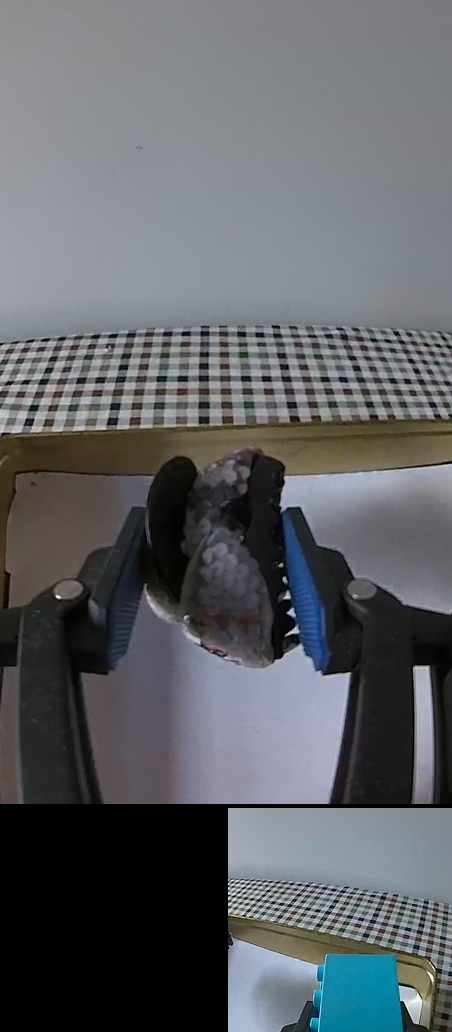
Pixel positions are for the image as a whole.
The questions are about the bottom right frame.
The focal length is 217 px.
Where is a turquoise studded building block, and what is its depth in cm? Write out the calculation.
Location: (359, 1015)
Edges: (319, 1014), (401, 1014)
Apparent span = 401 - 319 = 82 px
Actual span ~ 3.9 cm
Distance = focal length * actual span / apparent span = 217 * 3.9 / 82 = 10.3 cm
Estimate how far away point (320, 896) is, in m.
0.301
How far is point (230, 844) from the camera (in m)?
0.301
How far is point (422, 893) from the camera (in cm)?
26.9
